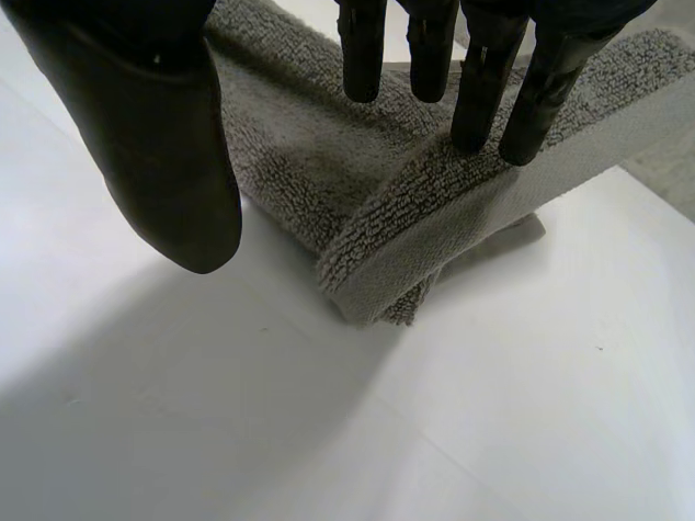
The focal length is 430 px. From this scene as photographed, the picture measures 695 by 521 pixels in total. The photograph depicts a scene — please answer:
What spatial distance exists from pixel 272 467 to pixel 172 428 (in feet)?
0.118

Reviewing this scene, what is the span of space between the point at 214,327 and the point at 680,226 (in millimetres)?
578

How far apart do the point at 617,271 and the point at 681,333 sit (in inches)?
2.50

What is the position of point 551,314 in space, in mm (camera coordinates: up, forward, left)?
(-32, 261, -123)

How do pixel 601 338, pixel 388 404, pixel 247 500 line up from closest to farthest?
1. pixel 247 500
2. pixel 388 404
3. pixel 601 338

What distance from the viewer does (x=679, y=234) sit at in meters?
0.495

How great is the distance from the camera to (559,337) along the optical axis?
0.249m

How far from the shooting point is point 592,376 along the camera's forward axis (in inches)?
9.41

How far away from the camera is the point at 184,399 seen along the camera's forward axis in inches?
5.91

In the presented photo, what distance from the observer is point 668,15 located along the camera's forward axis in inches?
18.84

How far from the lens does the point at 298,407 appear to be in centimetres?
16.3

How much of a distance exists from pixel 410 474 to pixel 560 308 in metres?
0.159

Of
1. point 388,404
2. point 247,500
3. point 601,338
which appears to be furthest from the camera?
point 601,338

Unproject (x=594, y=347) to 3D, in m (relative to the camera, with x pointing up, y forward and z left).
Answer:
(-0.052, 0.257, -0.147)

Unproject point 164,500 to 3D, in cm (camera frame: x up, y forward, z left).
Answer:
(-7.3, 13.0, 5.5)

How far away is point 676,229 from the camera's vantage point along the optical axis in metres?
0.500

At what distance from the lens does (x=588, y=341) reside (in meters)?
0.257

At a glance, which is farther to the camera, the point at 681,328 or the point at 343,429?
the point at 681,328

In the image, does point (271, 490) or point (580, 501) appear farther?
point (580, 501)

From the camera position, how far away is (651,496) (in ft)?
0.678

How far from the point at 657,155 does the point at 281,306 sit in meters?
0.578

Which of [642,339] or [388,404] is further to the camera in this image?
[642,339]

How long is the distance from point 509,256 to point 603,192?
244 millimetres
